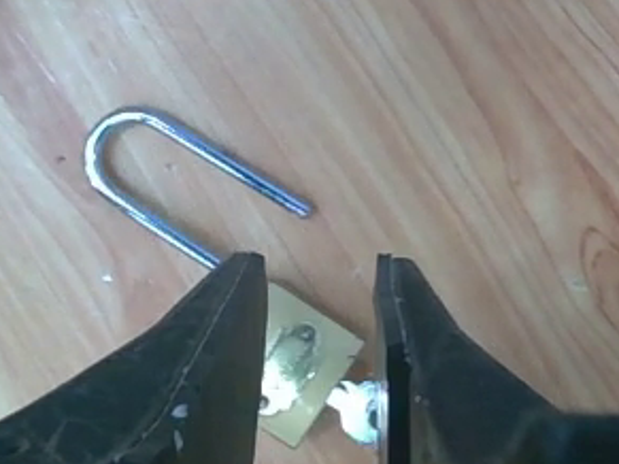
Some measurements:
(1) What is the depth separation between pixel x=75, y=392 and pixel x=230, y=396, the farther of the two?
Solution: 3.3 centimeters behind.
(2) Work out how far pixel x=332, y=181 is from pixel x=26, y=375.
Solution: Best guess: 8.8 centimeters.
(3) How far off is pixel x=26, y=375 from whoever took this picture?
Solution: I'd estimate 22.6 centimeters.
